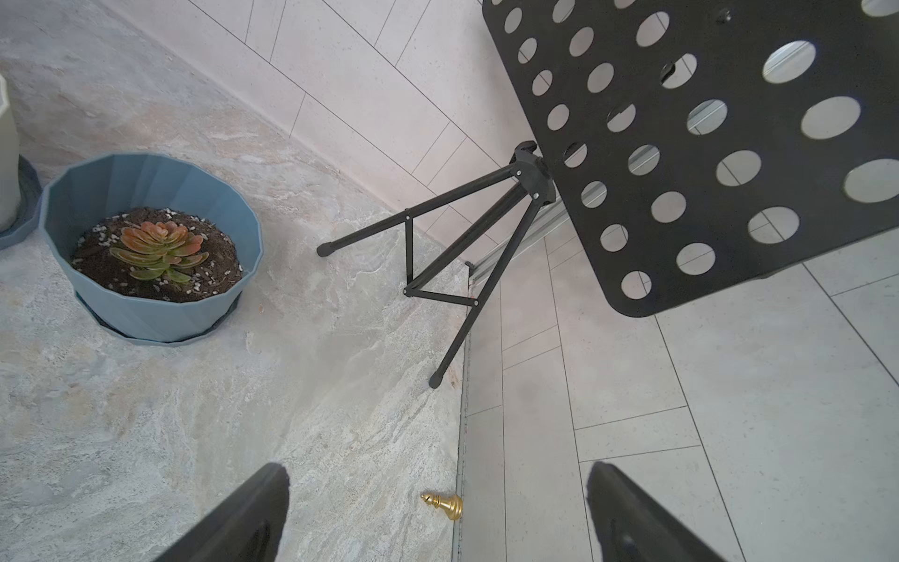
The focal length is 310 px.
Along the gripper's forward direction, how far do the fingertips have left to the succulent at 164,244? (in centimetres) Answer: 21.1 cm.
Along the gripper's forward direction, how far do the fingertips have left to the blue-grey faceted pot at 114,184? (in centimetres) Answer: 22.2 cm.
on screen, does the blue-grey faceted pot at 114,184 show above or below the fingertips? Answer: Above.
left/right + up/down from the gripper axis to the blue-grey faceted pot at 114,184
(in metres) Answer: 0.283 m to the left, 0.049 m up.
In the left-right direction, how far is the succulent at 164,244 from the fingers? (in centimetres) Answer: 24.9 cm to the left.
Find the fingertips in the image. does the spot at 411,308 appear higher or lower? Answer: Higher.
